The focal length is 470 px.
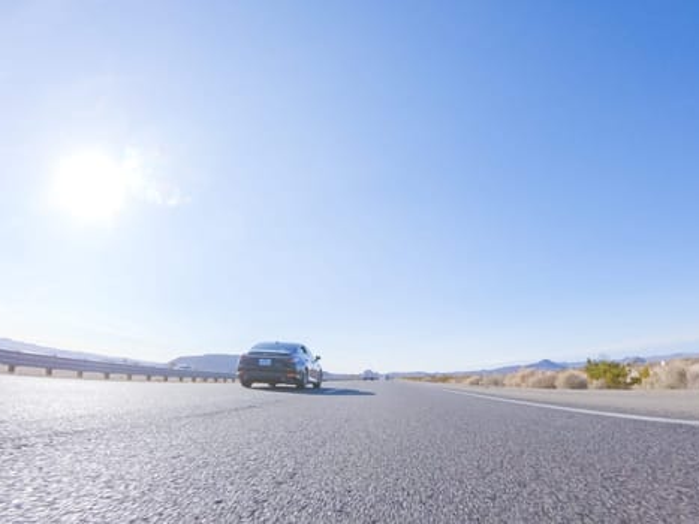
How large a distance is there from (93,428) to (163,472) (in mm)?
1683

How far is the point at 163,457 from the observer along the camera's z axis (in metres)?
2.61

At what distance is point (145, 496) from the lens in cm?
180

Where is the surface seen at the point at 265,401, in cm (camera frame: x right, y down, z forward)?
(-128, 216, 736)

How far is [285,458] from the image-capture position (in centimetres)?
267

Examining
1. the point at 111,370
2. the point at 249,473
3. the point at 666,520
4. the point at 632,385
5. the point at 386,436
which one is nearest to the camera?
the point at 666,520

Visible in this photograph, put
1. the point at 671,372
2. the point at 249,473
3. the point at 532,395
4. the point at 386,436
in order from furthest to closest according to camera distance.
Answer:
the point at 671,372 → the point at 532,395 → the point at 386,436 → the point at 249,473

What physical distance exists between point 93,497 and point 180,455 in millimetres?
932

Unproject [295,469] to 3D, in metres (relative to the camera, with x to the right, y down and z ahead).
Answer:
(-0.26, 1.04, 2.37)

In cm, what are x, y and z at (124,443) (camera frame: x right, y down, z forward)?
(-138, 113, 299)

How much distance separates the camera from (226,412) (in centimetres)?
534

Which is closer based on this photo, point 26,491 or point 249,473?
point 26,491

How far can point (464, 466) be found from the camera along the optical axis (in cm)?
248

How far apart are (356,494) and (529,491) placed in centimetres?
71

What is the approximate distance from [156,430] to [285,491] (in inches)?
85.4

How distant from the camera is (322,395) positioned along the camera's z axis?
9.90 metres

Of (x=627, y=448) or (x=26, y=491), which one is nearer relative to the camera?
(x=26, y=491)

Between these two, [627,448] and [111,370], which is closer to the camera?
[627,448]

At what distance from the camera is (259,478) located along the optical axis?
215 centimetres

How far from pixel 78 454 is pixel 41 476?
571mm

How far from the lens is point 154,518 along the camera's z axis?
1.53m

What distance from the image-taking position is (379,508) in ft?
5.54

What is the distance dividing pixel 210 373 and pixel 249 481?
4205 centimetres
